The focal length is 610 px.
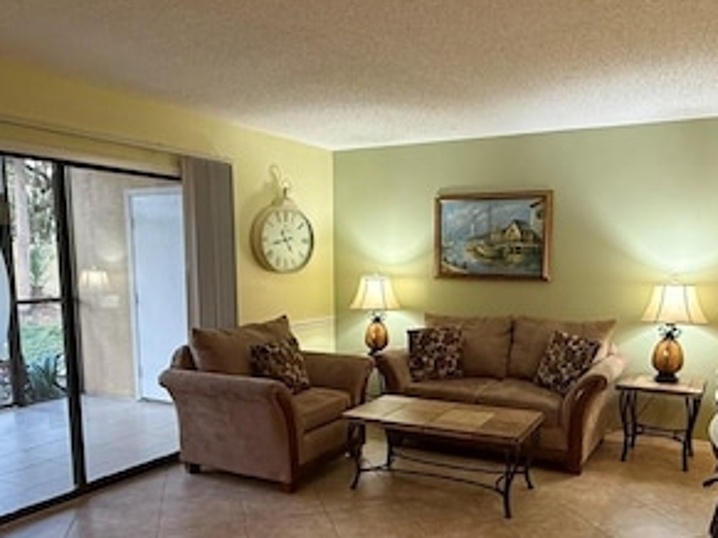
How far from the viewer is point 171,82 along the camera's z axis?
3.69 metres

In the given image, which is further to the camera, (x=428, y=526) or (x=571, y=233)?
(x=571, y=233)

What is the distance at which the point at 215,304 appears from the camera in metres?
4.42

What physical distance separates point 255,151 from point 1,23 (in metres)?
2.18

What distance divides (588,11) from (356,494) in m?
2.77

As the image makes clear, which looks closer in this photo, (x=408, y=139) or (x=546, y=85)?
(x=546, y=85)

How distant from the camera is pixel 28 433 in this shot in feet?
15.3

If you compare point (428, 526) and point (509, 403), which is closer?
point (428, 526)

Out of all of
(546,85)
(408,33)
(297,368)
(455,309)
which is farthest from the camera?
(455,309)

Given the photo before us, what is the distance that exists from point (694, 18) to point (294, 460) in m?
2.98

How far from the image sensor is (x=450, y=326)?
480 centimetres

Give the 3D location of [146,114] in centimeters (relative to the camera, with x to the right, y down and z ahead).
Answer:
(-129, -92, 408)

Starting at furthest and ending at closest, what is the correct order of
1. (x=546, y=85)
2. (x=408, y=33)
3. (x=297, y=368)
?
(x=297, y=368), (x=546, y=85), (x=408, y=33)

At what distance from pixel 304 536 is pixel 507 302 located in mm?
2712

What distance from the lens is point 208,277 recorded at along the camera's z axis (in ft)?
14.4

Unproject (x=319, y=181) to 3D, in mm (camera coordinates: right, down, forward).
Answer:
(-311, -726, 5593)

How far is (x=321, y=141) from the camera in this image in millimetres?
5359

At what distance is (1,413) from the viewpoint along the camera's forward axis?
193 inches

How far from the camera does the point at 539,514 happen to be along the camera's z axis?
3182 mm

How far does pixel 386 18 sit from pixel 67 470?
3.34m

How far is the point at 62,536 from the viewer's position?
3095 millimetres

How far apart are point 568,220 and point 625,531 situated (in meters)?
2.50

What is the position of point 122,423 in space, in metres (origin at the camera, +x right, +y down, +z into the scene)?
(-1.89, 1.29, 5.00)
